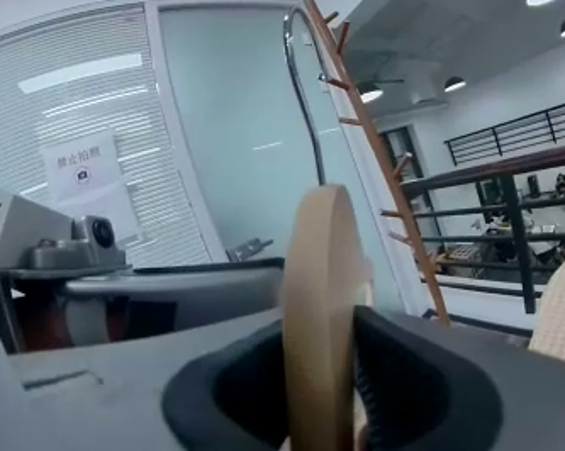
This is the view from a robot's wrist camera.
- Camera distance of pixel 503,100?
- Looks like 457.0 cm.
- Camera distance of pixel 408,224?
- Looks like 66.5 cm.
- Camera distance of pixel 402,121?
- Looks like 631.3 cm.
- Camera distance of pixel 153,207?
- Looks like 111.8 cm.
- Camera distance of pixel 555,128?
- Looks like 372.5 cm.
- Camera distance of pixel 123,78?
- Looks like 103.8 cm.
